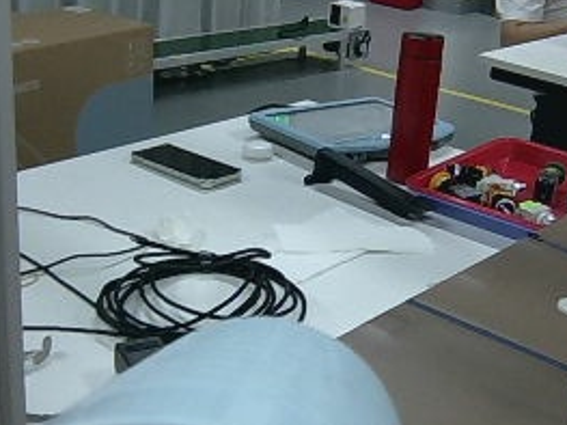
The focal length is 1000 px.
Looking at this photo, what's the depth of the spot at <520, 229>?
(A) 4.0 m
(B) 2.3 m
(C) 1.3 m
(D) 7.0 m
C
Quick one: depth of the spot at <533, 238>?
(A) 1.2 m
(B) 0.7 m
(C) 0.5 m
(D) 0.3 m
A
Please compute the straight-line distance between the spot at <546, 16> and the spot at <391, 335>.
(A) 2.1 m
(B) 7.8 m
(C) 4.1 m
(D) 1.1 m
A
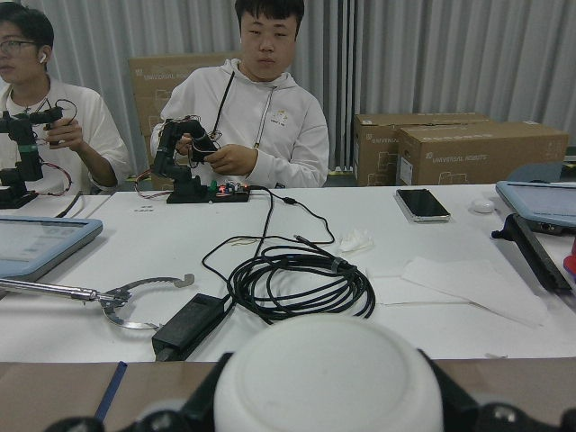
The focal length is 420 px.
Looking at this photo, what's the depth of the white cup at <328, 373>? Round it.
0.1 m
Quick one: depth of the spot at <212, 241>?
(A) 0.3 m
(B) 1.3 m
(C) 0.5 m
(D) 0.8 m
D
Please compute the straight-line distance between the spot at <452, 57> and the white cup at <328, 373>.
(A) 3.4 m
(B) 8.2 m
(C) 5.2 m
A
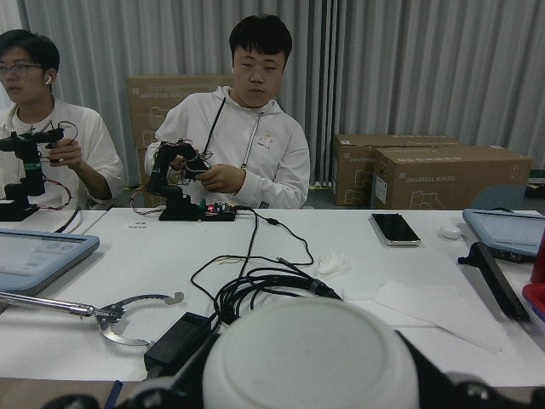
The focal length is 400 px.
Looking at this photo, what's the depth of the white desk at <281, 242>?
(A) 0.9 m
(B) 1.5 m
A
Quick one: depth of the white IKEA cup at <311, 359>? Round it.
0.1 m
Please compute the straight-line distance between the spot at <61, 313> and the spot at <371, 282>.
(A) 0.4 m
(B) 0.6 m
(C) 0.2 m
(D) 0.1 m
B
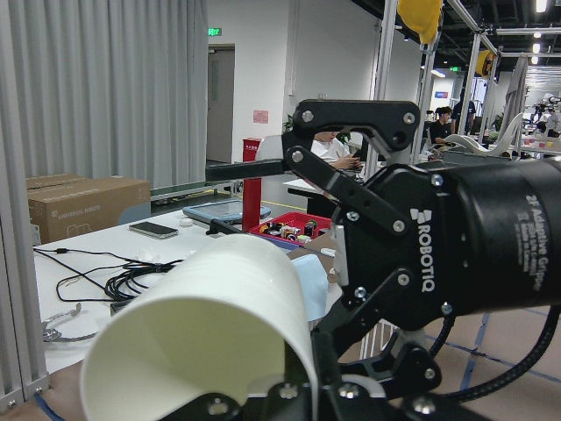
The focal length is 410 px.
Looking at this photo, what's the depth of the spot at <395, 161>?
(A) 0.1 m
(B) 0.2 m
B
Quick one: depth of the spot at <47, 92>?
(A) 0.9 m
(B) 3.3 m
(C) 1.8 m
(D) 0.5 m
B
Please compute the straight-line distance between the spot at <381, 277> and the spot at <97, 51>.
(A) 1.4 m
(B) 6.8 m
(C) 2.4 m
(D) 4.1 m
D
